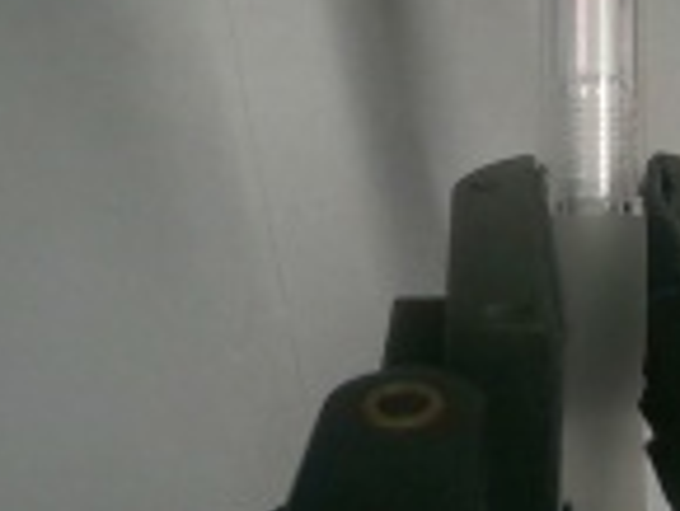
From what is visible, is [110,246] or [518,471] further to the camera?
[110,246]

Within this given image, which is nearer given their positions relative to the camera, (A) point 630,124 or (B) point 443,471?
(B) point 443,471

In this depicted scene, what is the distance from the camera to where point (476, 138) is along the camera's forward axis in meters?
0.17

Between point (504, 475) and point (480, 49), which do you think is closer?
point (504, 475)

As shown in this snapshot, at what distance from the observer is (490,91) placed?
0.17 meters

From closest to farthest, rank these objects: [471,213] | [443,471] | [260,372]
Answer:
1. [443,471]
2. [471,213]
3. [260,372]

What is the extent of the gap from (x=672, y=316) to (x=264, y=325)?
90mm

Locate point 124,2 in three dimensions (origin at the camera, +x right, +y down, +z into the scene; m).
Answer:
(-0.036, -0.043, 0.179)

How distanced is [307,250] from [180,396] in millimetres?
29

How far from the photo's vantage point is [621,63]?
0.09 meters

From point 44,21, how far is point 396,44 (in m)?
0.06

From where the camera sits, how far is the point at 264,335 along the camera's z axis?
16.1 centimetres

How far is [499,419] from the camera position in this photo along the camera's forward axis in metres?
0.07

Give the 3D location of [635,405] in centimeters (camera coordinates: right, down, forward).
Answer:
(2.6, 1.3, 8.7)

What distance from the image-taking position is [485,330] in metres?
0.07

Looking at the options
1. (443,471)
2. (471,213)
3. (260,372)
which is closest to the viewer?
(443,471)

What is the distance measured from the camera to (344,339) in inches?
6.30

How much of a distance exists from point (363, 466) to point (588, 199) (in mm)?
36

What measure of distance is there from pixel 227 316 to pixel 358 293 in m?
0.02

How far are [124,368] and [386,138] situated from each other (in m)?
0.05

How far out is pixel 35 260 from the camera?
166mm

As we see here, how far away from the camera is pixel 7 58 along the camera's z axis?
17.6 cm

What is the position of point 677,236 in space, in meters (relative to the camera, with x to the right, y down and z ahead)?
(0.028, -0.001, 0.081)
